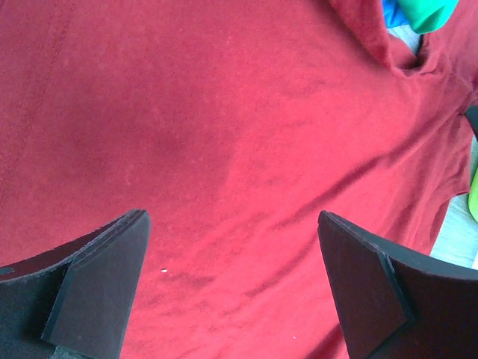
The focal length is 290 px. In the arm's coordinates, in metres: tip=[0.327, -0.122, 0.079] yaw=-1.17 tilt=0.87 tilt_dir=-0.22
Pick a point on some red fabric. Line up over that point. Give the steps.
Red fabric: pixel (234, 119)
Where the gripper would land: (180, 191)
Error right in the image ≈ 0.043 m
Error up in the image ≈ 0.048 m
Image right, in the arm's axes = (cos(yaw), sin(yaw)) = (cos(-1.17), sin(-1.17)) = (0.390, -0.921)
Image up, in the arm's axes = (-sin(yaw), cos(yaw)) = (0.921, 0.390)
Move = error right * image right + error up * image up = 0.043 * (0.390, -0.921) + 0.048 * (0.921, 0.390) = (0.061, -0.021) m
Target = tip + move = (0.327, -0.122) + (0.061, -0.021) = (0.388, -0.143) m
Length of the move = sqrt(0.061^2 + (-0.021)^2) = 0.065 m
Lined up before moving (within 0.02 m)? 0.065 >= 0.02, so no
